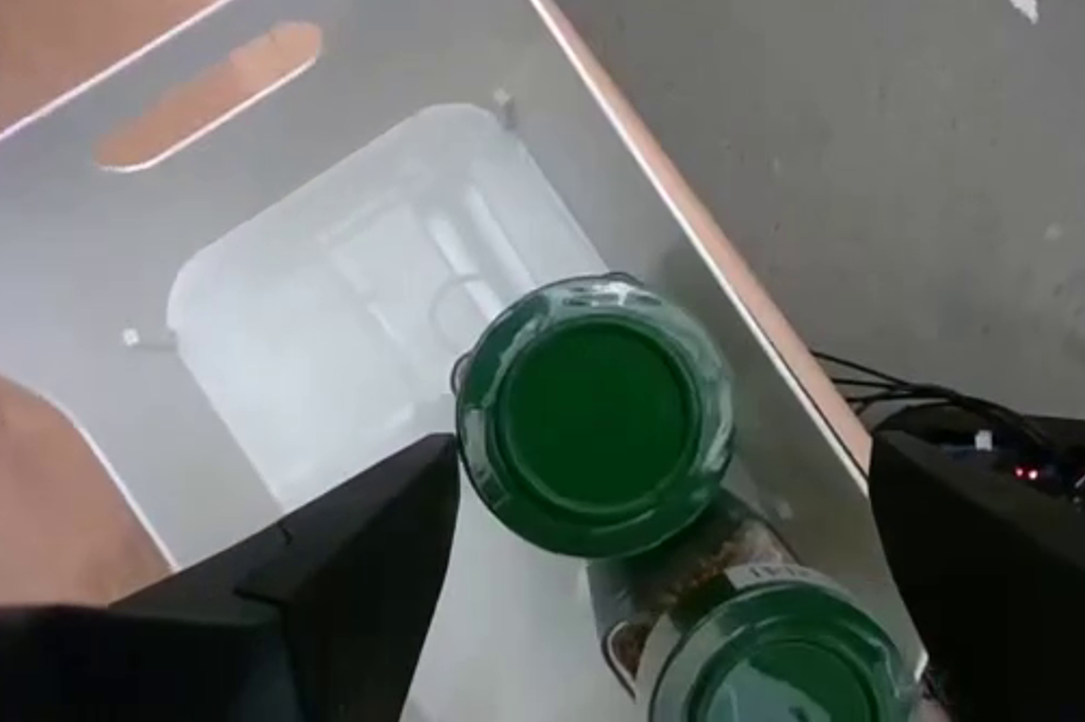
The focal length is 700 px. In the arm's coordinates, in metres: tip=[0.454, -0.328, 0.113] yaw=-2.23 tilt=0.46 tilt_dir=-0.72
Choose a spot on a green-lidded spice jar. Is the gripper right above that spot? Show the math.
Green-lidded spice jar: pixel (744, 643)
Spot straight below the gripper: (661, 455)
Offset right in the image ≈ 0.011 m
Offset up in the image ≈ -0.027 m
Image right, in the arm's axes = (cos(yaw), sin(yaw)) = (cos(-2.23), sin(-2.23)) = (-0.612, -0.790)
Image up, in the arm's axes = (-sin(yaw), cos(yaw)) = (0.790, -0.612)
Move = offset right × image right + offset up × image up = 0.011 × (-0.612, -0.790) + (-0.027) × (0.790, -0.612) = (-0.028, 0.008) m
New position = tip + move = (0.454, -0.328) + (-0.028, 0.008) = (0.426, -0.320) m
Distance to move = √((-0.028)² + 0.008²) = 0.029 m
Lined up (within 0.02 m)? 0.029 ≥ 0.02, so no
